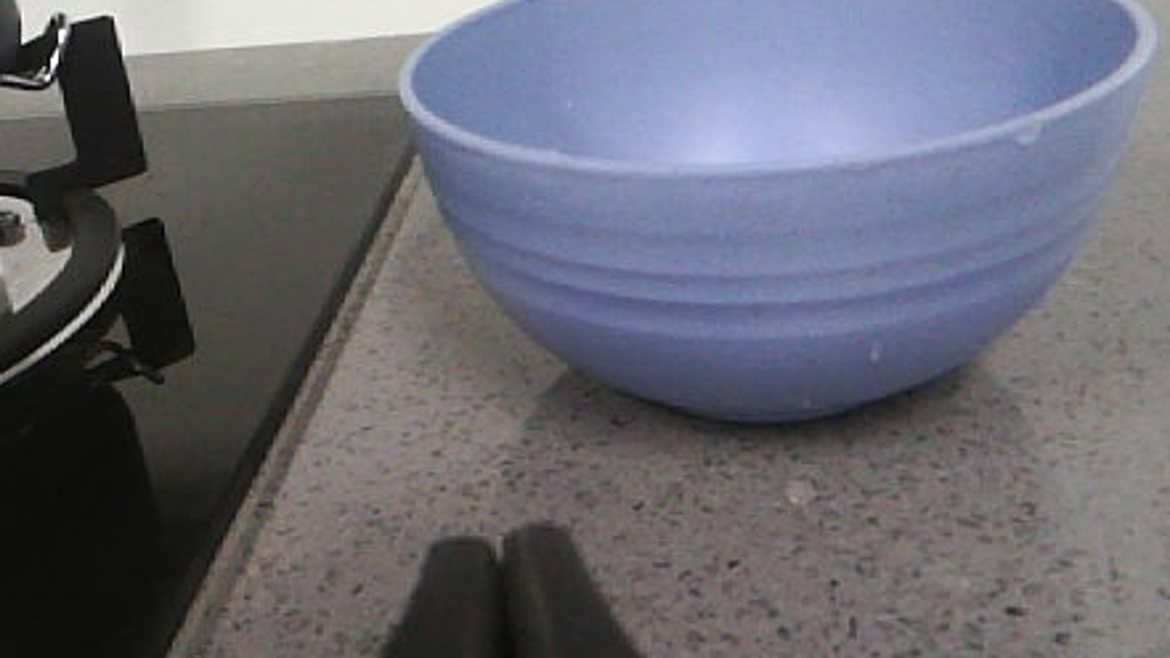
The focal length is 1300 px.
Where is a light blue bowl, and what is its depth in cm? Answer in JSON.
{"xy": [765, 184], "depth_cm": 20.6}
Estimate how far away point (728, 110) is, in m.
0.338
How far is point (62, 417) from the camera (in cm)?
30.2
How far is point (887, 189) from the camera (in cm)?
20.6
